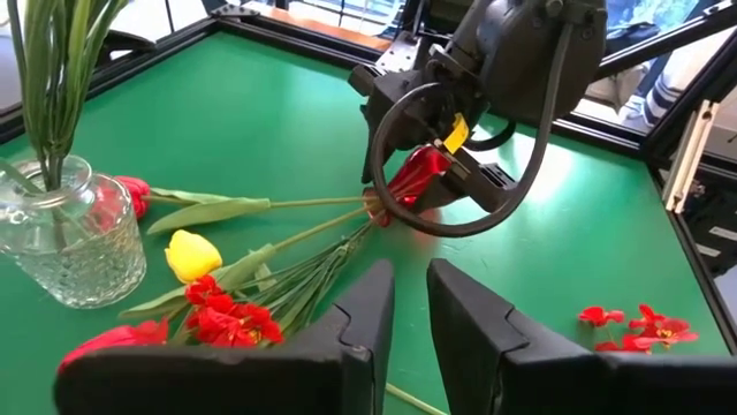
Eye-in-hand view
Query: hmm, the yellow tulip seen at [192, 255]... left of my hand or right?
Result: left
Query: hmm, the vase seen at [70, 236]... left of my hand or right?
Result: left
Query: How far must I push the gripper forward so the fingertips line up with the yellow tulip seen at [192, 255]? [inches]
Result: 6.3 inches
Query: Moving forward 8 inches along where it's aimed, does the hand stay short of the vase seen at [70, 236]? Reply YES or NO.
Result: NO
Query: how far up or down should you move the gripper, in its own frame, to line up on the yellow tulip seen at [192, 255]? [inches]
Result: down: 2.9 inches
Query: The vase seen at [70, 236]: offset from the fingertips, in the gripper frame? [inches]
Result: left: 7.4 inches / down: 1.3 inches / forward: 4.0 inches
